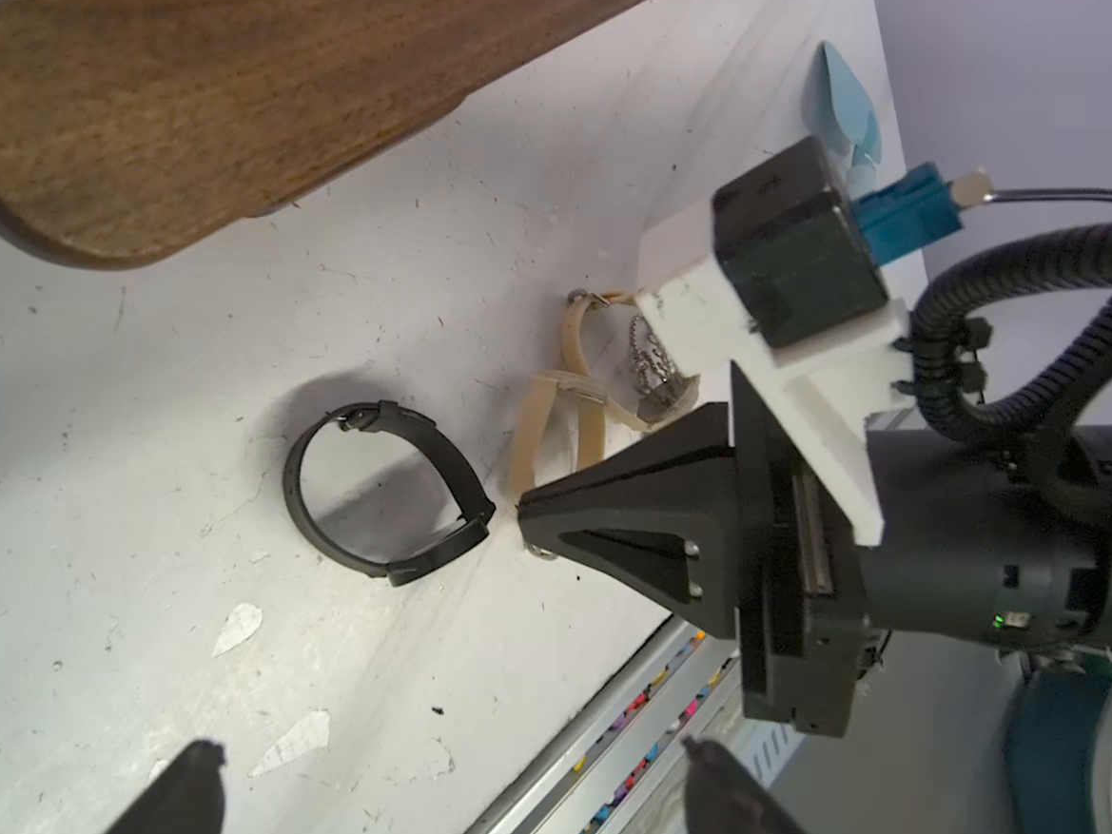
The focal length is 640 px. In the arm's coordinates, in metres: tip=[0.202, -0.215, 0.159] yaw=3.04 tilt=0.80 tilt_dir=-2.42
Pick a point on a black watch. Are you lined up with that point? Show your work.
Black watch: at (384, 416)
Where the gripper would land if lowered straight down: (214, 609)
Gap right in the image ≈ 0.057 m
Gap up in the image ≈ 0.062 m
Image right, in the arm's axes = (cos(yaw), sin(yaw)) = (cos(3.04), sin(3.04)) = (-0.995, 0.101)
Image up, in the arm's axes = (-sin(yaw), cos(yaw)) = (-0.101, -0.995)
Move = gap right × image right + gap up × image up = 0.057 × (-0.995, 0.101) + 0.062 × (-0.101, -0.995) = (-0.063, -0.056) m
Goal = tip + move = (0.202, -0.215) + (-0.063, -0.056) = (0.139, -0.271) m
Distance to move = √((-0.063)² + (-0.056)²) = 0.084 m
Lined up (within 0.02 m)? 0.084 ≥ 0.02, so no
